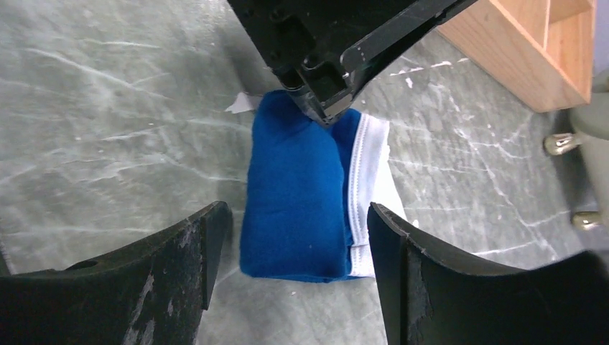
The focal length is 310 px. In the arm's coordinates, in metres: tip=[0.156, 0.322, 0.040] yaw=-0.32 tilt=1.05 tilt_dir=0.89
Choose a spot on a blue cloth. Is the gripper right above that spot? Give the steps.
Blue cloth: pixel (296, 238)
Spot straight below the gripper: (298, 210)
Offset right in the image ≈ -0.003 m
Offset up in the image ≈ -0.014 m
Image right, in the arm's axes = (cos(yaw), sin(yaw)) = (cos(-0.32), sin(-0.32)) = (0.949, -0.315)
Image up, in the arm's axes = (-sin(yaw), cos(yaw)) = (0.315, 0.949)
Move = offset right × image right + offset up × image up = -0.003 × (0.949, -0.315) + (-0.014) × (0.315, 0.949) = (-0.007, -0.012) m
New position = tip + move = (0.156, 0.322) + (-0.007, -0.012) = (0.149, 0.310) m
Distance to move = √((-0.007)² + (-0.012)²) = 0.014 m
Lined up (within 0.02 m)? 0.014 < 0.02, so yes
